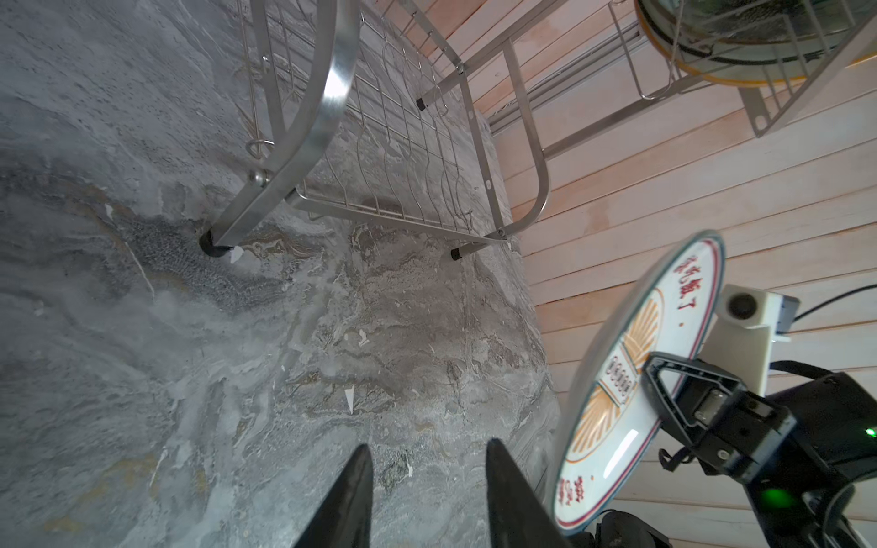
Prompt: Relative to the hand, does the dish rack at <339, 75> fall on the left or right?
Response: left

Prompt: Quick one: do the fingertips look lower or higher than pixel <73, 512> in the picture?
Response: higher

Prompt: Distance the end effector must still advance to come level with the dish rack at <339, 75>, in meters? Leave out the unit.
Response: 0.075

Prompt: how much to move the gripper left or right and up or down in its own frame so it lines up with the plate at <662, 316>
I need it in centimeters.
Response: right 15.1, down 2.3

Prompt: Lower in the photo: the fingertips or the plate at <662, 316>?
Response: the fingertips

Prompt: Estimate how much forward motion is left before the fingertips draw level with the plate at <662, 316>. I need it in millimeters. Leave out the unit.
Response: 107

